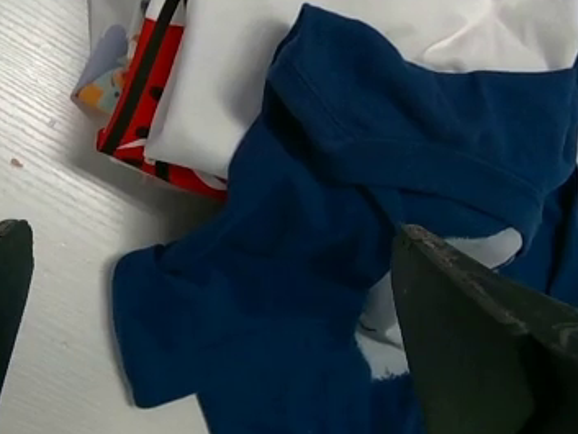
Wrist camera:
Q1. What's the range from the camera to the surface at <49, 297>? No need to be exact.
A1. 35 cm.

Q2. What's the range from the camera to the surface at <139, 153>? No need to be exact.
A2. 31 cm.

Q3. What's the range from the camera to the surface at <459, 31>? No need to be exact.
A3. 35 cm.

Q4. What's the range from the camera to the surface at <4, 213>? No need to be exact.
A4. 34 cm.

